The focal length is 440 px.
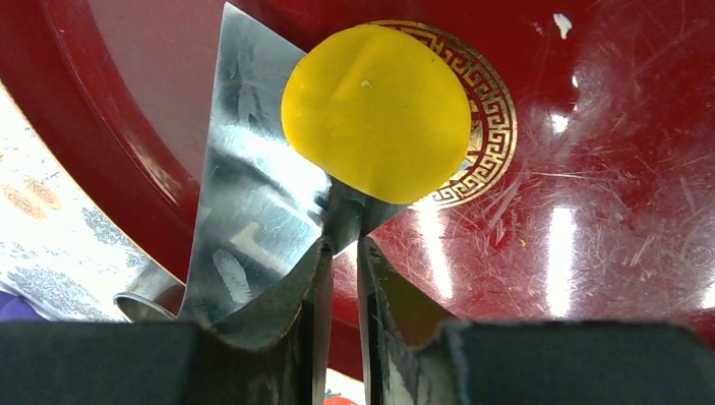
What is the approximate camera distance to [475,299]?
19.0 centimetres

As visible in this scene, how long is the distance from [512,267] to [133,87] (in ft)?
0.539

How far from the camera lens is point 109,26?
0.506ft

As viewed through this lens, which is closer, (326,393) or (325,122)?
(325,122)

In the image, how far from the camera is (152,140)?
19.2 cm

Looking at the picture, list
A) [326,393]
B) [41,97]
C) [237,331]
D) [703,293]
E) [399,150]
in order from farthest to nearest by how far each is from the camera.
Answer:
[326,393] → [41,97] → [703,293] → [399,150] → [237,331]

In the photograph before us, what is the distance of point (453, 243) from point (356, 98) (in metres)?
0.081

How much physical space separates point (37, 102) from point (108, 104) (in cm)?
2.5

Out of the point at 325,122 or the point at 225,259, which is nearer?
the point at 325,122

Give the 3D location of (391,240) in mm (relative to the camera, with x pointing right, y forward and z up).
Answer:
(14, 182, -16)

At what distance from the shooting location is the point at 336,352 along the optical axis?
237 mm

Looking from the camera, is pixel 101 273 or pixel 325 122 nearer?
pixel 325 122

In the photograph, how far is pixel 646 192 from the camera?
12.6cm

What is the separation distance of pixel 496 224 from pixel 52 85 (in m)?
0.180

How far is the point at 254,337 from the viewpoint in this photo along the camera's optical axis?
69 millimetres

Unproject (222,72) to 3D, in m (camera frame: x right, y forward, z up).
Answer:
(-0.043, 0.139, 0.042)

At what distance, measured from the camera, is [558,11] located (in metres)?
0.103

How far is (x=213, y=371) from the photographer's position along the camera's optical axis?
0.121 ft

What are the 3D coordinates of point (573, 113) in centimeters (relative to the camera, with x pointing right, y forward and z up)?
(5.8, 11.8, 2.4)

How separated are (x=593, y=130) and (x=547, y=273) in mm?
64

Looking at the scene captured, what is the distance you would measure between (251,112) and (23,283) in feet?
1.506

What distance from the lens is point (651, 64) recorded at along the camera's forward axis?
10.4cm

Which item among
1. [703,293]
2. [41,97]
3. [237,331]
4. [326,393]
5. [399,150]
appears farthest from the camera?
[326,393]
